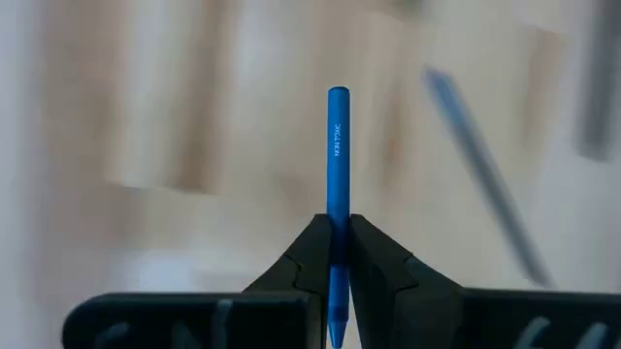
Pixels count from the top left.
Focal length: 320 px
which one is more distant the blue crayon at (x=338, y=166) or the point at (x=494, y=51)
The point at (x=494, y=51)

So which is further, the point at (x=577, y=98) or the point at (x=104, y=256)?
The point at (x=577, y=98)

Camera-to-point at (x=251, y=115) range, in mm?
157 millimetres

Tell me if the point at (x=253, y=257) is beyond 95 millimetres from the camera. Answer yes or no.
Yes

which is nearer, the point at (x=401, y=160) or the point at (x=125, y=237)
The point at (x=125, y=237)

